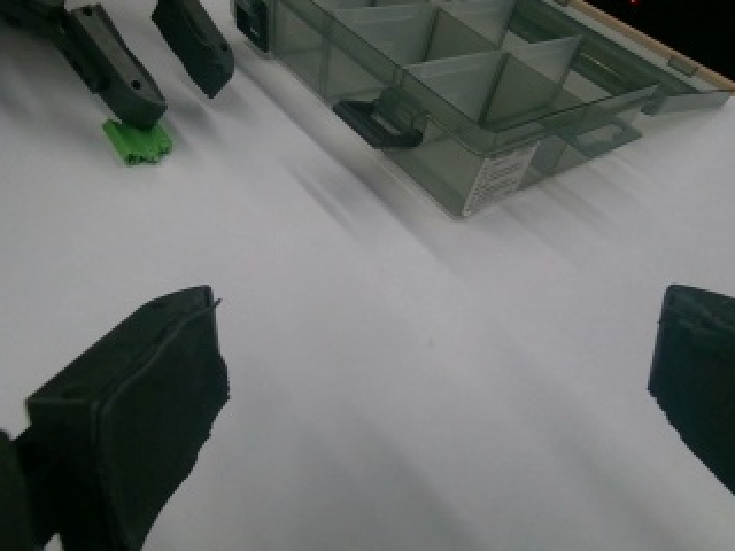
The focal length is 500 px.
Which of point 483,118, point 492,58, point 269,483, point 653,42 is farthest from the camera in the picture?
point 653,42

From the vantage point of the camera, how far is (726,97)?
33.2cm

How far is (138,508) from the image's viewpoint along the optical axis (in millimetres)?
63

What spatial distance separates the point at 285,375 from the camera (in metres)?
0.145

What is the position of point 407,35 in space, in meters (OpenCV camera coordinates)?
(0.020, -0.120, 0.248)

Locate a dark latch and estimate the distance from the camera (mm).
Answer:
[382,122], 197 mm

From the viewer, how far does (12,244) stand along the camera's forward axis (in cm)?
16.0

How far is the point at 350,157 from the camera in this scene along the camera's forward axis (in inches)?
8.67

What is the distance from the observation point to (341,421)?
0.454ft

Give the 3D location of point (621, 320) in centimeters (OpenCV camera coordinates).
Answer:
(9.5, 1.7, 18.2)

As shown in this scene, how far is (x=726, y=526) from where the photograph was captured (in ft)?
0.443

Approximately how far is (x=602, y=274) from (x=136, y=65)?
196mm

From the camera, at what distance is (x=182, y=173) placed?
0.195 metres

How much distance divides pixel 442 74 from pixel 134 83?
0.390 feet

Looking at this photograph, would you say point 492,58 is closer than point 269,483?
No

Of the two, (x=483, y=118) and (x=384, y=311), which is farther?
(x=483, y=118)

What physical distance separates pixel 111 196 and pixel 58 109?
60 millimetres

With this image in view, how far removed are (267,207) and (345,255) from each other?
0.036 m
